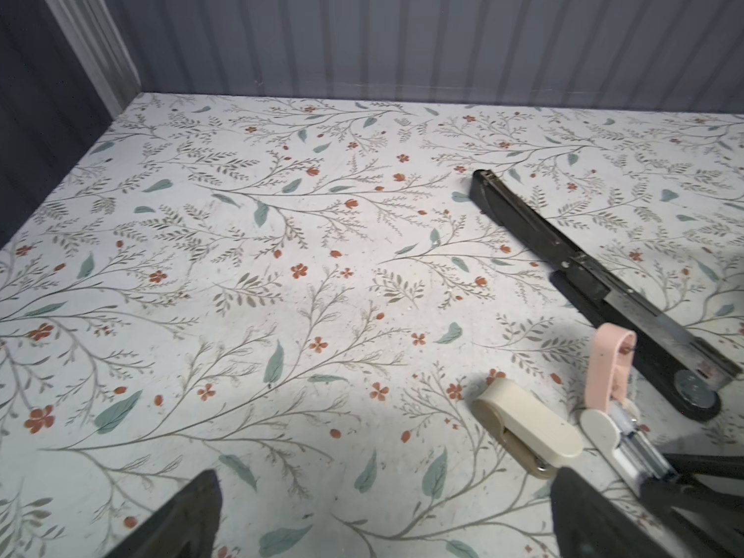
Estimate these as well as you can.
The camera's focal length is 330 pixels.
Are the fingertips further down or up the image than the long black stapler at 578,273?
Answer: Down.
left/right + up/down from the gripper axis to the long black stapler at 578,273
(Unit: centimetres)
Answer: Right by 17.7 cm, down by 2.9 cm.
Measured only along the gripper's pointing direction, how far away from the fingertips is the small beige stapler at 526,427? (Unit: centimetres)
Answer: About 8.9 cm.
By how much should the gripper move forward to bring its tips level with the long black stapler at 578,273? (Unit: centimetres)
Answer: About 21.4 cm.
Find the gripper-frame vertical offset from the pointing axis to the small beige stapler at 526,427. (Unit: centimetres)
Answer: Down by 7.3 cm.
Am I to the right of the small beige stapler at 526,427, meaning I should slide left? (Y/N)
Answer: N.
